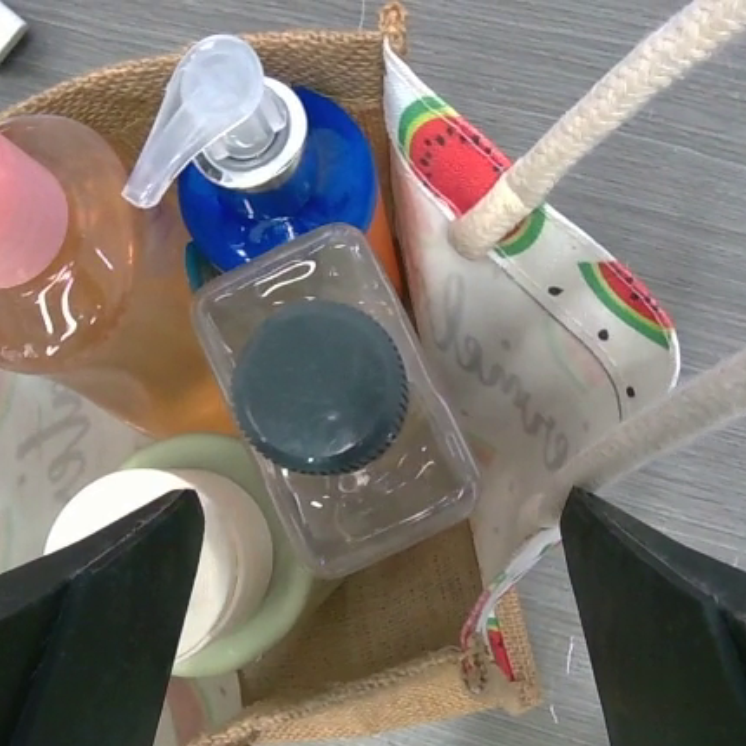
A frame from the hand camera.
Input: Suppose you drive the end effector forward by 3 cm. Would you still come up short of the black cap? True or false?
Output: false
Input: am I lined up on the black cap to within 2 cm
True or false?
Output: false
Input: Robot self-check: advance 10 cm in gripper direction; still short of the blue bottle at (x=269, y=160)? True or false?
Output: false
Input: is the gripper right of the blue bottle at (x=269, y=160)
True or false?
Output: true
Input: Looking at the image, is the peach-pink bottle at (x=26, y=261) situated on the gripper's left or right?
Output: left
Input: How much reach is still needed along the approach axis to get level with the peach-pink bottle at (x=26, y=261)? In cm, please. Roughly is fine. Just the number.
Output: 4
